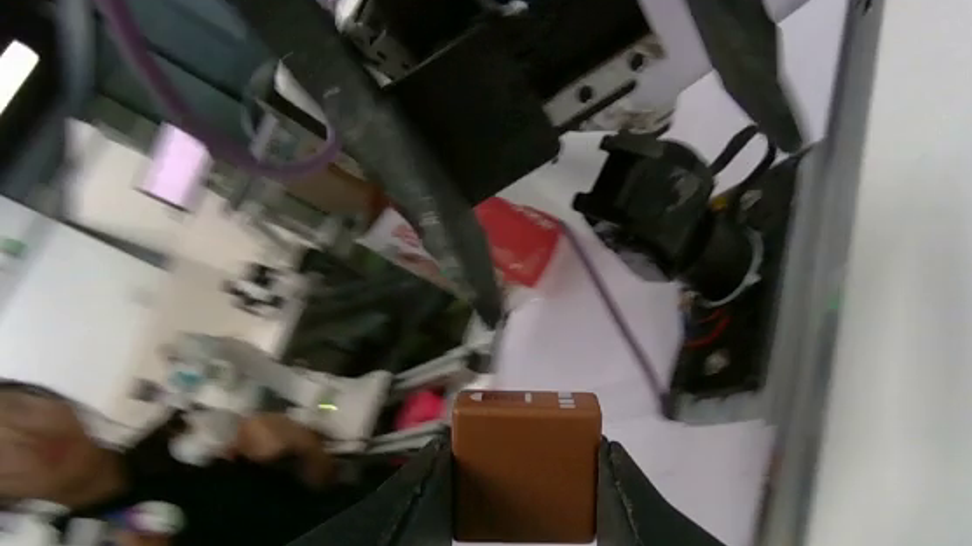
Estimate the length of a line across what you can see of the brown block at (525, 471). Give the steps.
Actual span ≈ 3.1 cm
Opposite edges: (524, 540), (527, 390)
Span in pixels = sqrt((527 - 524)^2 + (540 - 390)^2) = 150 px
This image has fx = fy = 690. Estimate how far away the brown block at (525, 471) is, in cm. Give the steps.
Depth = focal length * actual span / span in pixels = 690 * 3.1 / 150 = 14.3 cm
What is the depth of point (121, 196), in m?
3.631
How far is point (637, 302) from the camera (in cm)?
66.9
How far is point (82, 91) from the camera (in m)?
3.604
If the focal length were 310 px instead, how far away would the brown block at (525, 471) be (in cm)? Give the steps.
Depth = focal length * actual span / span in pixels = 310 * 3.1 / 150 = 6.4 cm
